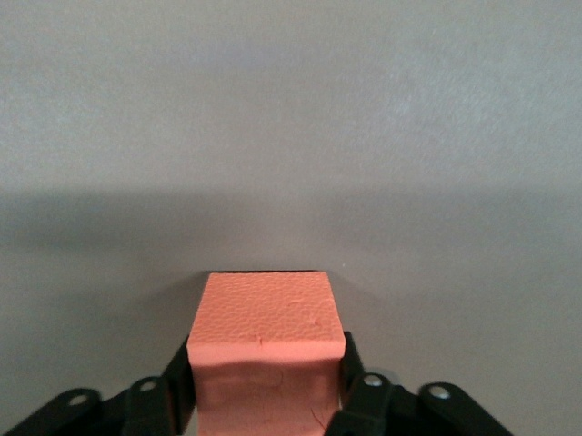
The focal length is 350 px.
From the wrist cam's point of view, where is the orange block @ (265,331) relative to the gripper's aim, horizontally and vertically? -> About 0.1cm to the left and 1.8cm up.
